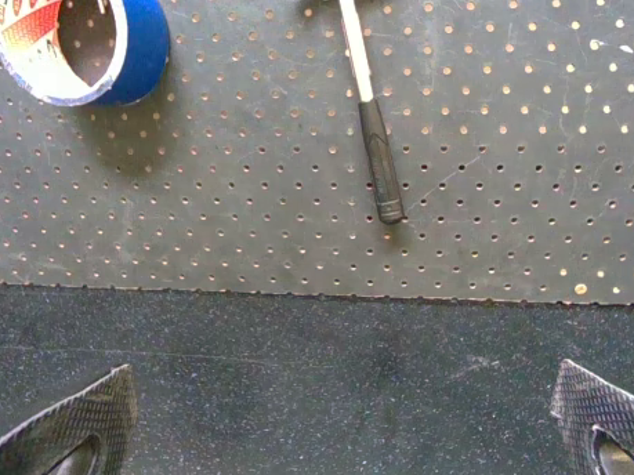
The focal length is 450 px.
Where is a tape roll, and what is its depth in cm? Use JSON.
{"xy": [24, 3], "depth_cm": 28.2}
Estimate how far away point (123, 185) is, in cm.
34.9
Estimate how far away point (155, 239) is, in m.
0.362
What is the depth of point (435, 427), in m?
0.254
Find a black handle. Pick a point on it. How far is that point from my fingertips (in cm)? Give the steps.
Where the fingertips would meet: at (347, 369), depth ≈ 9.9 cm
Black handle: at (386, 184), depth ≈ 30.9 cm
Ahead = object depth - fingertip depth = 30.9 - 9.9 = 21.0 cm
Right of the fingertips ≈ 2.7 cm
Down from the fingertips ≈ -6.2 cm
Total distance = √(ahead² + right² + down²) = √(21.0² + 2.7² + (-6.2)²) = 22.1 cm
